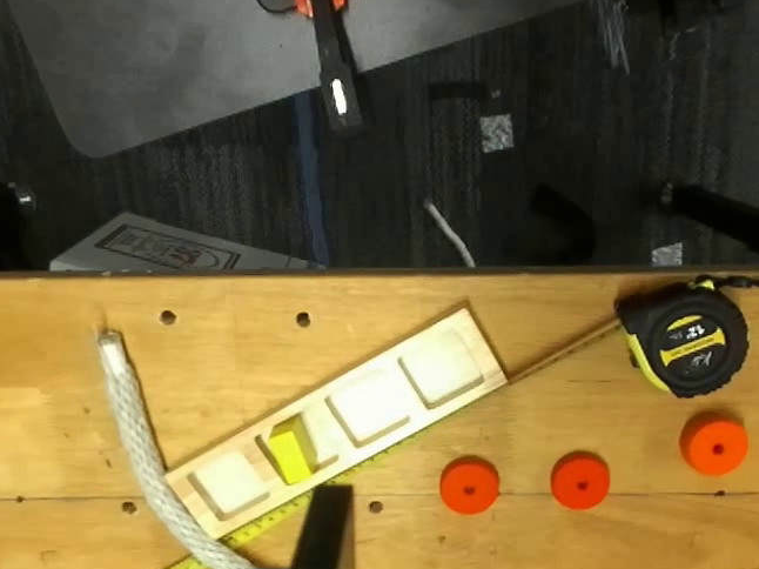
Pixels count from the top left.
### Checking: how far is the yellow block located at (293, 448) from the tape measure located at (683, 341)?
23.7 cm

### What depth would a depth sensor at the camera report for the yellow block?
52.7 cm

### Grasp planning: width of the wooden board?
5.4 cm

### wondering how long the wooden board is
21.9 cm

